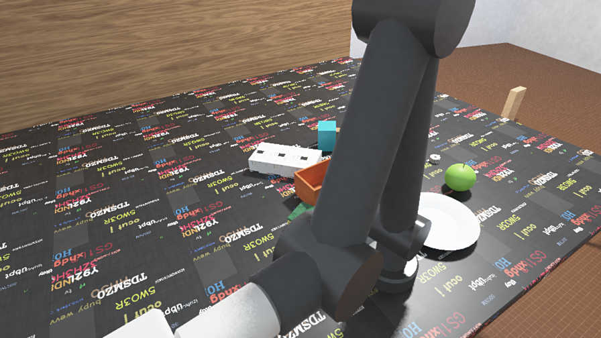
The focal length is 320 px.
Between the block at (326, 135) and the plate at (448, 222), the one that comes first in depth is the plate.
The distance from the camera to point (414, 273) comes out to 20 in.
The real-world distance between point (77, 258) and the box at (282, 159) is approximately 18 in.
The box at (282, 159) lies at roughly 31 in from the camera.
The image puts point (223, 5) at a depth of 46 in.
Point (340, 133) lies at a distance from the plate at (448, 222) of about 19 in.
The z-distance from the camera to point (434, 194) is 27 in.
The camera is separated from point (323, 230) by 11 in.
